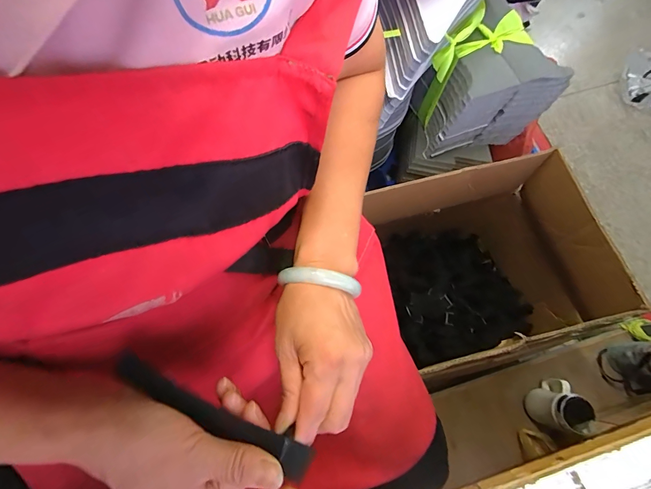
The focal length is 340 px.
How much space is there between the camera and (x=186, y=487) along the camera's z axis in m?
0.199

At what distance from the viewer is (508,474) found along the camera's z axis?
11.70 inches

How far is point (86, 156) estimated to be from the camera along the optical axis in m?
0.156

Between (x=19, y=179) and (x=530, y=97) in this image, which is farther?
(x=530, y=97)

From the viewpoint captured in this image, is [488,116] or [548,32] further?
[548,32]

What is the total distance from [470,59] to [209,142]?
0.721 m

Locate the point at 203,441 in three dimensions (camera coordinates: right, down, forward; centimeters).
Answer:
(-7.6, 12.3, 21.3)

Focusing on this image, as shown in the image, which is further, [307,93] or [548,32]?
[548,32]

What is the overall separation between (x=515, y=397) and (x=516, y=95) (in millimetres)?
715

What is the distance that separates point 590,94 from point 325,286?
63.28 inches

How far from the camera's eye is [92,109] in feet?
0.476

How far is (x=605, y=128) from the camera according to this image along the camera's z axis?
126.2 centimetres

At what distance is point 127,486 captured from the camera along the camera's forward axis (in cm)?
19.3

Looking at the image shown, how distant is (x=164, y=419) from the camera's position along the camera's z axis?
20.9 centimetres

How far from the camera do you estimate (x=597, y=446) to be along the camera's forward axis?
11.73 inches

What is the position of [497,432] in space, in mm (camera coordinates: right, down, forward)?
(410, 447, 809)

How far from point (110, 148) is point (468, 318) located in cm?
84.0

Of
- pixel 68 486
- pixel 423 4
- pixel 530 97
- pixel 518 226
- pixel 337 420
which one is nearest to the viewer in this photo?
pixel 337 420

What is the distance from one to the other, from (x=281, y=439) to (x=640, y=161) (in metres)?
1.586

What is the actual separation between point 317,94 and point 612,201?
143.2 centimetres

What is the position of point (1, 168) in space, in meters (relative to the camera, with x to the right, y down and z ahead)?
(-0.132, -0.031, 0.138)

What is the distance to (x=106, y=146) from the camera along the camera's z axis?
158 millimetres

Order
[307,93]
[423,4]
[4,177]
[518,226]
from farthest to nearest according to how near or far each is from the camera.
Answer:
[518,226], [423,4], [307,93], [4,177]
